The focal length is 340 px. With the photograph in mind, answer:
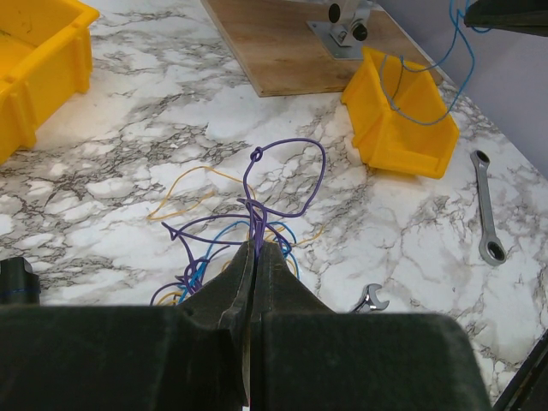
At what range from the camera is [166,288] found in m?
0.286

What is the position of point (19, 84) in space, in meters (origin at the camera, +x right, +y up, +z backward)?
(-0.195, 0.095, -0.251)

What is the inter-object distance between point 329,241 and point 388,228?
0.093 meters

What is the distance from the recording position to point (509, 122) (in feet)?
2.244

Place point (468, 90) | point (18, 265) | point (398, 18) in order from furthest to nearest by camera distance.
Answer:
1. point (398, 18)
2. point (468, 90)
3. point (18, 265)

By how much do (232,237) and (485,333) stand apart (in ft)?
1.030

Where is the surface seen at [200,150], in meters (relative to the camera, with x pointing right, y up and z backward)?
(-0.085, 0.067, -0.376)

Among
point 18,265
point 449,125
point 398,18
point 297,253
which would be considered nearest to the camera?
point 18,265

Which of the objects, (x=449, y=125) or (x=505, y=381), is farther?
(x=449, y=125)

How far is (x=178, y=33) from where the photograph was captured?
469 mm

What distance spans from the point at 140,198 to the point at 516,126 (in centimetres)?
73.3

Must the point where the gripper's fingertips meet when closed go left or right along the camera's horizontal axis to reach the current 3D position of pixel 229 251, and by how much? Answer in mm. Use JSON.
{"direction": "left", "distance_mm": 39}

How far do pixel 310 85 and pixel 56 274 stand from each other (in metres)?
0.404

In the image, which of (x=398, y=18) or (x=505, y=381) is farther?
(x=398, y=18)

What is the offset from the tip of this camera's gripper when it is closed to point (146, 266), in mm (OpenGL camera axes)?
(-106, -31, -140)

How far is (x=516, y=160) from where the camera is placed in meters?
0.635

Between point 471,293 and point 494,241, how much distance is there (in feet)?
0.331

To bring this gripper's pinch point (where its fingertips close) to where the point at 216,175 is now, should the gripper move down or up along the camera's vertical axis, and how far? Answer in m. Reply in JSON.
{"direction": "up", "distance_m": 0.055}

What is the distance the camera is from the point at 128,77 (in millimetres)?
394

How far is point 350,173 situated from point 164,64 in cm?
27.9

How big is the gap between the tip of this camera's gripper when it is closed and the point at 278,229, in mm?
209

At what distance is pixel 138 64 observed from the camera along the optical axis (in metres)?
0.411

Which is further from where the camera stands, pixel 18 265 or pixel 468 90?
pixel 468 90

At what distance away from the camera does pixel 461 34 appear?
0.677 metres

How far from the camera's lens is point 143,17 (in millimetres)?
461

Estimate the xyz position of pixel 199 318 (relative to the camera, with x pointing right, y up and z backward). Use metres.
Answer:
(-0.016, -0.022, -0.069)

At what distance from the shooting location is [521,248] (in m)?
0.497
